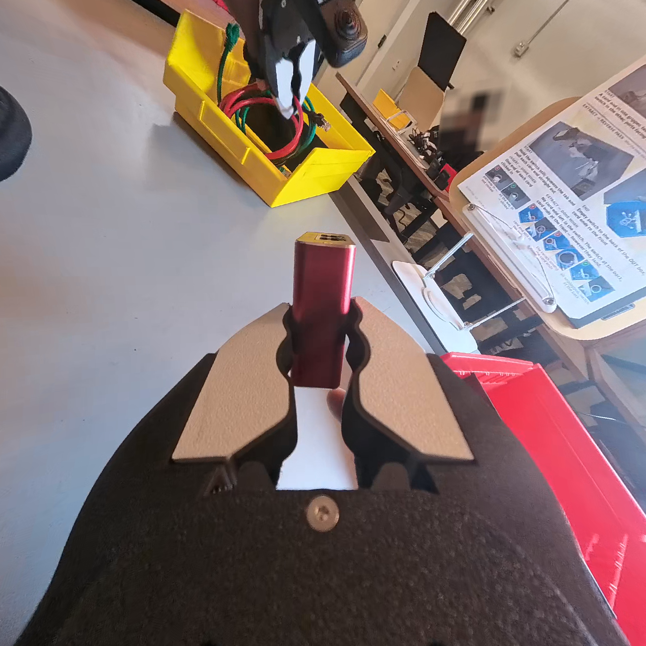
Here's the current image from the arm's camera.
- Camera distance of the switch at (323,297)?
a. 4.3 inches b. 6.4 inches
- a
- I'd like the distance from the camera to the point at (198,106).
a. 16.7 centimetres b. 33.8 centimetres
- b
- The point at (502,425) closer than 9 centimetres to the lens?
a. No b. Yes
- b
